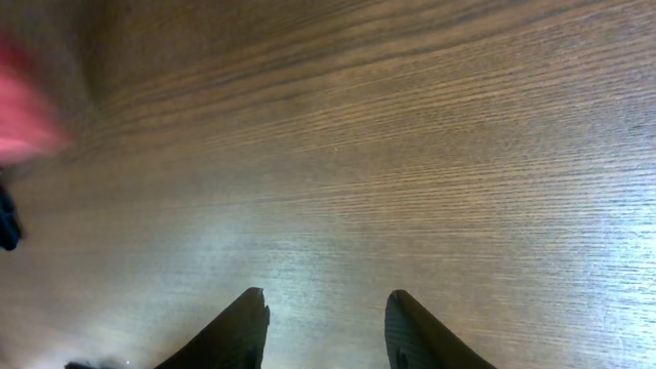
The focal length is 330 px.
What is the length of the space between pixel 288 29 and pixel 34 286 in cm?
58.6

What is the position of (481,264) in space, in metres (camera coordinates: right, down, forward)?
(0.092, 0.048, 0.195)

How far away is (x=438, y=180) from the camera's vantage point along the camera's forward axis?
18.9cm

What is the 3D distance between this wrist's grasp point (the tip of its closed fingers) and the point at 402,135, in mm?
121

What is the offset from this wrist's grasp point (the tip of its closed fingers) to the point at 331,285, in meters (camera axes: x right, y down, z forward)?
(0.005, 0.042, 0.155)

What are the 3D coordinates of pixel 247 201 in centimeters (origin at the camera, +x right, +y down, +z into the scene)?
(-6.0, 1.4, 25.6)

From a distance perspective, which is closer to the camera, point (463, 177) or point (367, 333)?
point (463, 177)

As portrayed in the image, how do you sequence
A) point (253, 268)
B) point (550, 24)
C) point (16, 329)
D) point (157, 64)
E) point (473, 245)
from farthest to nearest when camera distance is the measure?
1. point (16, 329)
2. point (253, 268)
3. point (157, 64)
4. point (473, 245)
5. point (550, 24)

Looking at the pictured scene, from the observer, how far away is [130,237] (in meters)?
0.345

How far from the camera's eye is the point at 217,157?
0.834 feet

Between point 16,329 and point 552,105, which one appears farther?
point 16,329

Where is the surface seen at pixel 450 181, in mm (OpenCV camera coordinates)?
(70, -1, 186)

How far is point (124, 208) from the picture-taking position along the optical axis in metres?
0.332

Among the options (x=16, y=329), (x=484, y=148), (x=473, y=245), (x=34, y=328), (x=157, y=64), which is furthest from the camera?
(x=16, y=329)

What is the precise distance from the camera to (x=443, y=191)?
19.0 centimetres

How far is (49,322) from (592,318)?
706 mm

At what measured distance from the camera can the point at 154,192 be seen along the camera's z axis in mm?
303

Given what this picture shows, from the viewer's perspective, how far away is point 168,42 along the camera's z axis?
23.7 centimetres

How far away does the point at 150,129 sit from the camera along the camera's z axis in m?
0.276

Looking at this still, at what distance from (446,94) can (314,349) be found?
0.755 feet

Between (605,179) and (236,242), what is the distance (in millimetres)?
246

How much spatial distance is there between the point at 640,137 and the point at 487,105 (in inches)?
2.51

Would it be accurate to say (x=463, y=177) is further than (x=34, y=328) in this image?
No

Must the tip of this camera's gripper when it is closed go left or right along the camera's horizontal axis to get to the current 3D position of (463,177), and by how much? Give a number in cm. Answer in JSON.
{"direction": "right", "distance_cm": 7.6}

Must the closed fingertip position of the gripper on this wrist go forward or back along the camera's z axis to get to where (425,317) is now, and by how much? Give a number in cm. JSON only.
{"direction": "back", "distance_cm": 2.1}

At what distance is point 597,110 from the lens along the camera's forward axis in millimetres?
148

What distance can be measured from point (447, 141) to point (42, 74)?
1.216 feet
